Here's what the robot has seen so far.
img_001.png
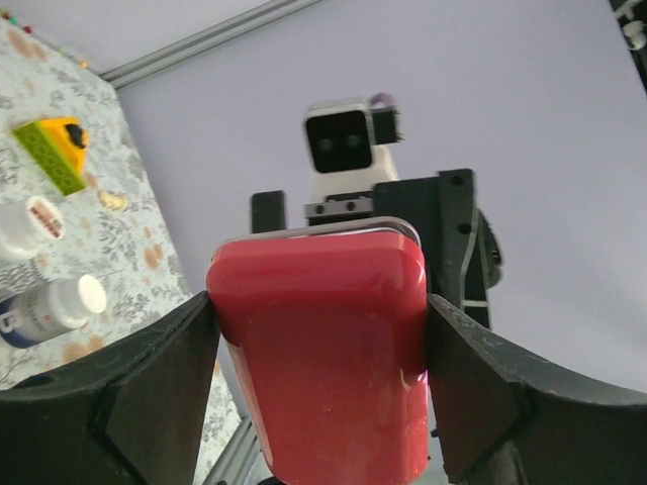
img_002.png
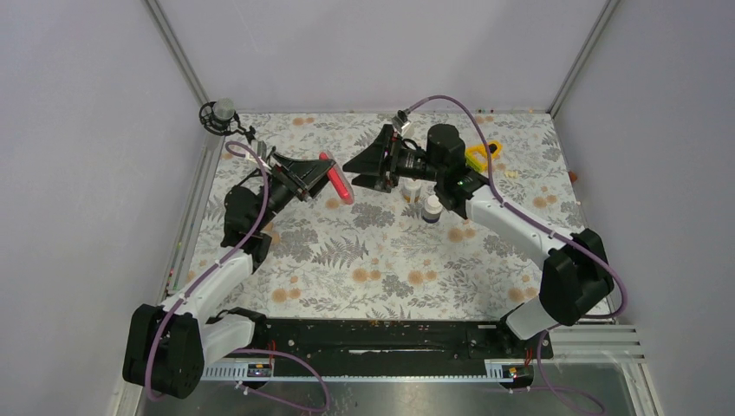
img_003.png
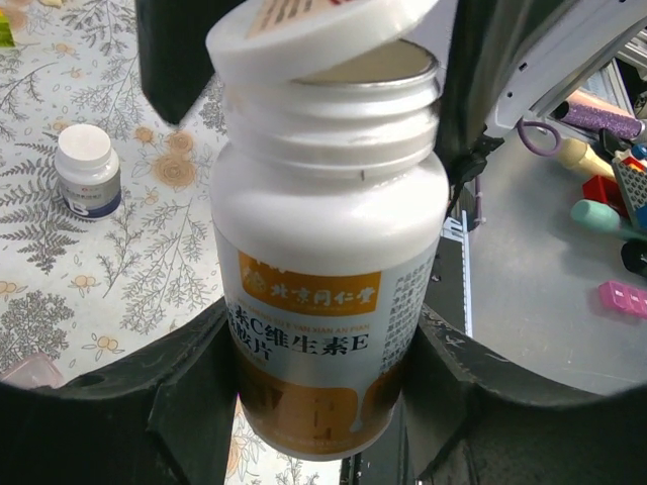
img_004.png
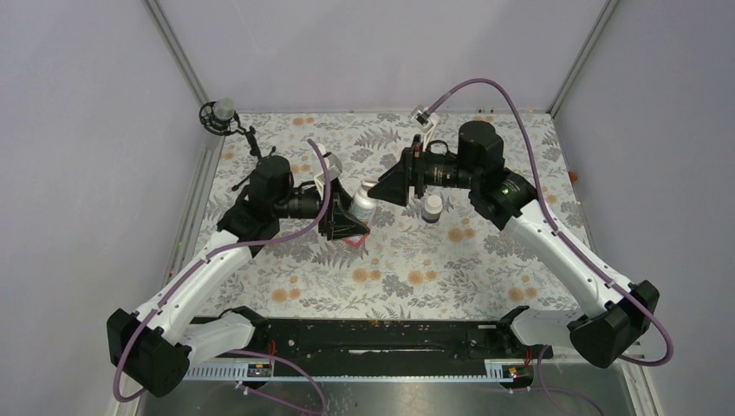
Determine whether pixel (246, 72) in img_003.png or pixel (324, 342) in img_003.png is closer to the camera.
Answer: Pixel (246, 72) in img_003.png is closer.
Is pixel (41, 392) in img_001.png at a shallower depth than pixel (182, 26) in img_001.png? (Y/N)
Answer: Y.
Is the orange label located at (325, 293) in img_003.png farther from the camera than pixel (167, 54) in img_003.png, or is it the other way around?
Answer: Pixel (167, 54) in img_003.png.
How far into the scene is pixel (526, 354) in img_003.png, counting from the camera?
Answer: Its depth is about 526 millimeters.
